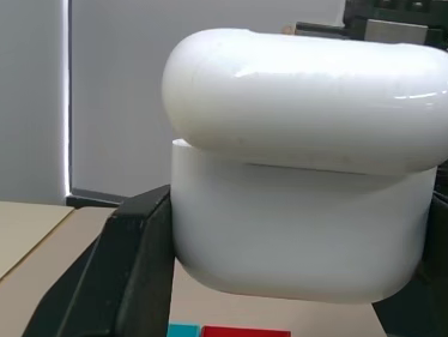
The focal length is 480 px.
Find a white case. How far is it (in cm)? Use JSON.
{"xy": [302, 162], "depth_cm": 7.9}
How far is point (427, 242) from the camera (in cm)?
9.4
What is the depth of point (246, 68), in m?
0.072
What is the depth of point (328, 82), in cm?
7.2
